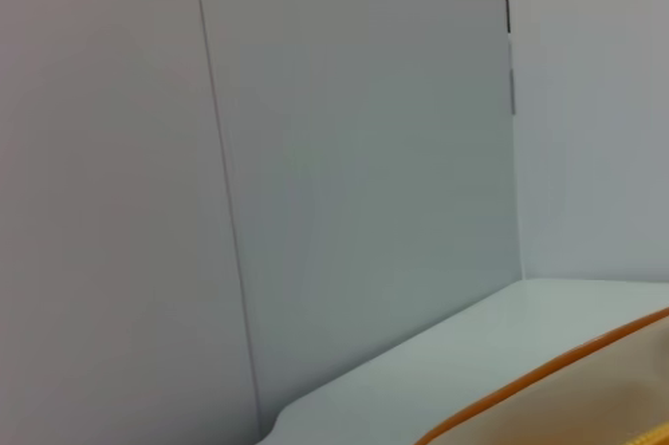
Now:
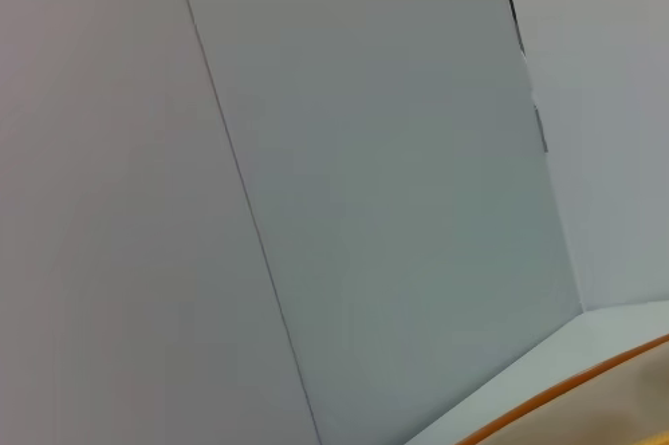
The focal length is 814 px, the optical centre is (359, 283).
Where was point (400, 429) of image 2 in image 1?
[332, 364]
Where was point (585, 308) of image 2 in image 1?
[525, 276]
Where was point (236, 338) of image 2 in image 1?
[185, 245]
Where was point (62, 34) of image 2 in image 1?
out of view
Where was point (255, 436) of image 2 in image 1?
[189, 348]
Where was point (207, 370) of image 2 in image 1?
[150, 272]
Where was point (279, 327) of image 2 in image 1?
[230, 242]
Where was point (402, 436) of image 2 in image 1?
[334, 371]
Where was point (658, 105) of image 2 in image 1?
[633, 85]
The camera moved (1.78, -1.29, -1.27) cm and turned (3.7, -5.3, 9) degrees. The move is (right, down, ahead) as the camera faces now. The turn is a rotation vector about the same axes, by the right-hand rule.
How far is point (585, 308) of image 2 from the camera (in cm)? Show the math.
Match in image 1: (525, 276)
Lens distortion: small
With the camera's turn undone = (525, 276) rotated by (-3.7, 5.3, -9) degrees = (606, 296)
Disparity in x = 606 - 585 = 21 px
Pixels from centre = 606 - 359 = 247 px
Depth = (focal length * move right - pixels from centre * move ahead) / disparity = (814 * 1.78 - 247 * (-1.27)) / 21 = (1448.92 - (-313.69)) / 21 = 1762.61 / 21 = 83.9 cm
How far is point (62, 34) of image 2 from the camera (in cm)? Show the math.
Match in image 1: out of view, so can't triangulate
Depth ≈ 44.5 cm
